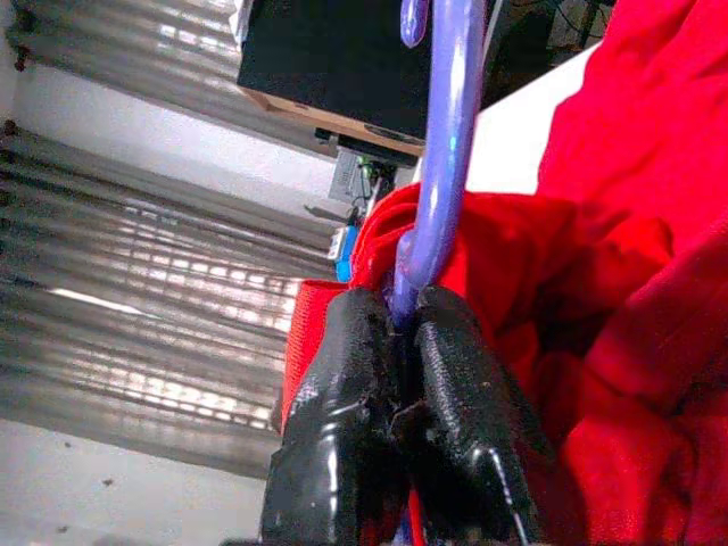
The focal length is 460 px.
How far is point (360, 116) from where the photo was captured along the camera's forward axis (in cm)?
72.7

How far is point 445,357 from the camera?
68 mm

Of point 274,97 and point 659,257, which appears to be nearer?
point 659,257

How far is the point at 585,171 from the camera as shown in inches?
10.97

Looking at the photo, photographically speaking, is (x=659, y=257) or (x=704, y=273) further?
(x=659, y=257)

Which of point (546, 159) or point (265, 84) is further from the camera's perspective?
point (265, 84)

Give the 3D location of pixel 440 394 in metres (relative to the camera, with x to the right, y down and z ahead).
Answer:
(0.011, 0.017, 0.064)

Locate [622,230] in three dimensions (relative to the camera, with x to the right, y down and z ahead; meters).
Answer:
(0.120, -0.019, 0.212)

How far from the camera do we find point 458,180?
63 millimetres

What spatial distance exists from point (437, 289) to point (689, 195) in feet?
0.595

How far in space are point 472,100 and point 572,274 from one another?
14.6 centimetres

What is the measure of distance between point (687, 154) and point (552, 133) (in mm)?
137

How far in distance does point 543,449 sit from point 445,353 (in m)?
0.018

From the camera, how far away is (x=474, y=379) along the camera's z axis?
6.4cm

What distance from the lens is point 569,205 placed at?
210 millimetres

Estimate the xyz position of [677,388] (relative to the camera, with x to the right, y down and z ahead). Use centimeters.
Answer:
(9.3, 3.5, 13.6)

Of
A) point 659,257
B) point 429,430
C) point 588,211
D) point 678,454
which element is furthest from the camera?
point 588,211

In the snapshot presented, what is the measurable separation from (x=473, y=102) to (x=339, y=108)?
27.83 inches

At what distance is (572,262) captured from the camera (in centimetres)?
19.4

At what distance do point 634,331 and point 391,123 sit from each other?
641 mm

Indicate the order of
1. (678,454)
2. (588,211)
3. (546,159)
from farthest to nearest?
(546,159) > (588,211) > (678,454)

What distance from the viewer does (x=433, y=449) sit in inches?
2.37

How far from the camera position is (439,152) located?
0.204 feet
